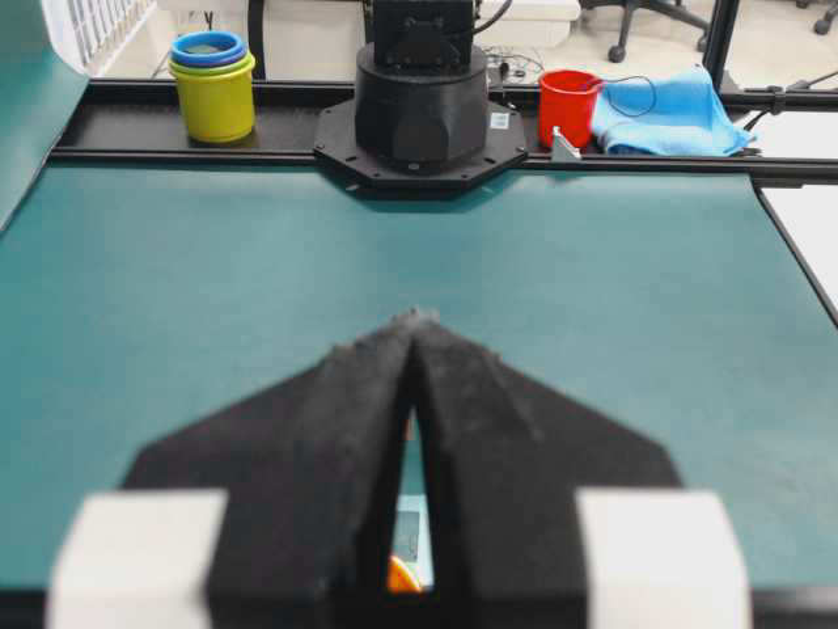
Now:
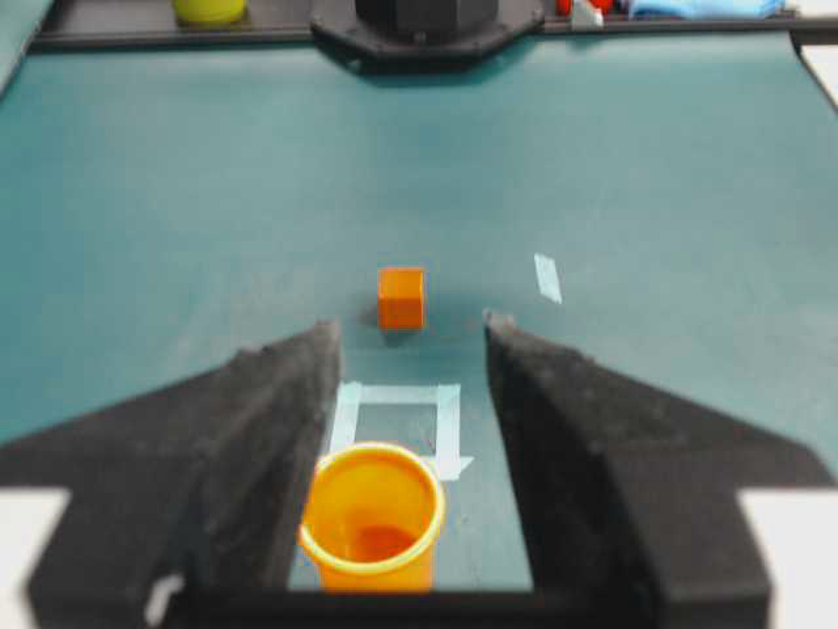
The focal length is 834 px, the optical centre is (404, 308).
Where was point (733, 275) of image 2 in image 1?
[694, 400]
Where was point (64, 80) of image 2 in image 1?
[81, 191]
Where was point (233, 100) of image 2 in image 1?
[238, 217]
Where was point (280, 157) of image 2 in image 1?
[280, 273]
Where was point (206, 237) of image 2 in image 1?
[208, 346]
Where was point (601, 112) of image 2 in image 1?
[577, 242]
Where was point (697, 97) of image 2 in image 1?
[665, 233]
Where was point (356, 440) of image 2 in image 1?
hidden
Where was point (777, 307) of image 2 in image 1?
[732, 431]
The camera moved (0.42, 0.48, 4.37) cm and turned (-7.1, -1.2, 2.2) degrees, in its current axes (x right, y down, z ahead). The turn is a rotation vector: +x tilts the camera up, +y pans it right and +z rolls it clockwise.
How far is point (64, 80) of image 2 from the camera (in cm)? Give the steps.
Match in image 1: (81, 191)
Lens distortion: small
With the camera's turn undone = (81, 191) rotated by (7.1, 1.2, -2.2) degrees = (87, 97)
Shift in x = 87 - 64 = 23 px
Pixels from centre = 87 - 404 = -317 px
Depth = (focal length * move right - pixels from centre * move ahead) / shift = (834 * 0.42 - (-317) * 4.37) / 23 = (350.28 - (-1385.29)) / 23 = 1735.57 / 23 = 75.5 cm
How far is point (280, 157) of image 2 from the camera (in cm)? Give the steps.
Match in image 1: (280, 273)
Lens distortion: small
With the camera's turn undone = (280, 273) rotated by (7.1, 1.2, -2.2) degrees = (293, 173)
Shift in y = 173 - 157 = 16 px
Pixels from centre = 173 - 308 = -135 px
Depth = (focal length * move down - pixels from centre * move ahead) / shift = (834 * 0.48 - (-135) * 4.37) / 16 = (400.32 - (-589.95)) / 16 = 990.27 / 16 = 61.9 cm
